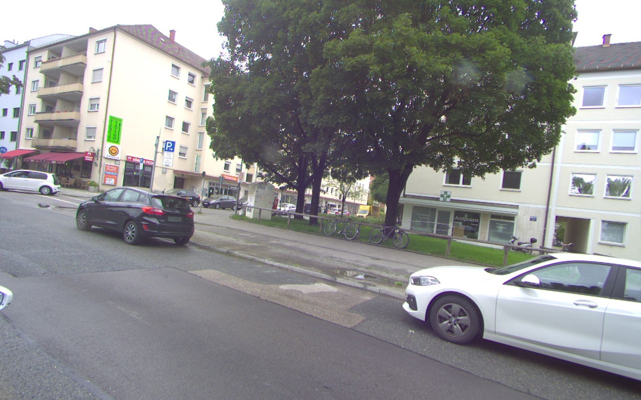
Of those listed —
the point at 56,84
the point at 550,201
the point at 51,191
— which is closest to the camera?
the point at 51,191

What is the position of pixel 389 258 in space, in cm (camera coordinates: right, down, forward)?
(222, 158, 1088)

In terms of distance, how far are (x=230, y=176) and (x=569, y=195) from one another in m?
34.5

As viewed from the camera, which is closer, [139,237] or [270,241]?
[139,237]

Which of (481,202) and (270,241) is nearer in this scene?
(270,241)

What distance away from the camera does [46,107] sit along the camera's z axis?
37.9 metres

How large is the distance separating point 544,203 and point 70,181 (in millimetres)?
39338

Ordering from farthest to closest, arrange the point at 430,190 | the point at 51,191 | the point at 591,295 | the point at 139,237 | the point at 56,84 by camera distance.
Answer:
the point at 56,84
the point at 430,190
the point at 51,191
the point at 139,237
the point at 591,295

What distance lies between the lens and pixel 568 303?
395cm

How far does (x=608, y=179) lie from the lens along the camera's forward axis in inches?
864

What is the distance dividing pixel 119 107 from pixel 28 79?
759 inches

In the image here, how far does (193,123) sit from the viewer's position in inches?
1516

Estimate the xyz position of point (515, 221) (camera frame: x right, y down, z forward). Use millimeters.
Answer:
(14313, 898, 24295)

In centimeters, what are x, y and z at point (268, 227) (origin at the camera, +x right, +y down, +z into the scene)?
(-260, 88, 1594)

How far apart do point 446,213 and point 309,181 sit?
11608mm

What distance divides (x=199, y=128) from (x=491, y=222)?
32.4m

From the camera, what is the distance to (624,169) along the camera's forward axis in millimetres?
21517

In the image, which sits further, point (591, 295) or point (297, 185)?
point (297, 185)

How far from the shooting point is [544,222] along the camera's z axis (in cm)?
2345

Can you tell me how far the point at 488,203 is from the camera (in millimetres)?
25314

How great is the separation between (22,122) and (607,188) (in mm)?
58780

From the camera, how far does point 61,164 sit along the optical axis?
29.5 meters

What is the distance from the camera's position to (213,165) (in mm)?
39538
